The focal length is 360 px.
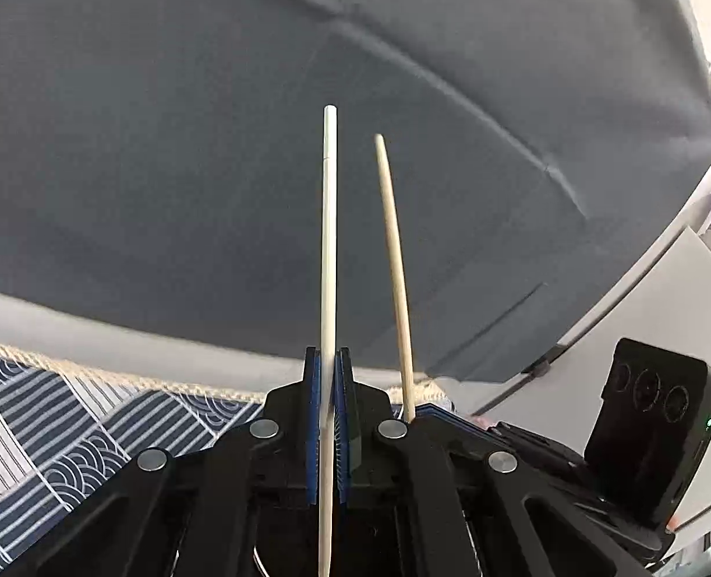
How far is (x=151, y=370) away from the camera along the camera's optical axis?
0.289 meters

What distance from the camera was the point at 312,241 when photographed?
267 mm

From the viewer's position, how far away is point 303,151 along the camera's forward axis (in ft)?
0.688

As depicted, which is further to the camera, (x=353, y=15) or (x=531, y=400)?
(x=531, y=400)

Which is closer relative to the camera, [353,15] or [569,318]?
[353,15]

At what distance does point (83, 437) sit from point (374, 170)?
0.303 meters

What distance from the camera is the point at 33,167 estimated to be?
0.496 ft

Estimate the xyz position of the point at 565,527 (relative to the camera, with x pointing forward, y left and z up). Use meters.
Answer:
(0.048, -0.041, -0.046)

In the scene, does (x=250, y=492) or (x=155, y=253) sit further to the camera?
(x=155, y=253)

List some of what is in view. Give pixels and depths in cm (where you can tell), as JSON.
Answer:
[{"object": "pale chopstick", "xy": [329, 253]}, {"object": "grey-blue sofa", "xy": [209, 125], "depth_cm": 17.9}]

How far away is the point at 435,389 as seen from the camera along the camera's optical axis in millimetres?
521

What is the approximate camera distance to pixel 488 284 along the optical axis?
374 mm

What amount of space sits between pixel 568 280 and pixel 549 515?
45.7 centimetres

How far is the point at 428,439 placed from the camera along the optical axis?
0.074 meters

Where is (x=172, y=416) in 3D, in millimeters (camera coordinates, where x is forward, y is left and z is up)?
(271, 157, -114)

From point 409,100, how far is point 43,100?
0.226m

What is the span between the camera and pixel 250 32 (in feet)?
0.480

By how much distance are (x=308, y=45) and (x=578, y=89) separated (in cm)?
21.8
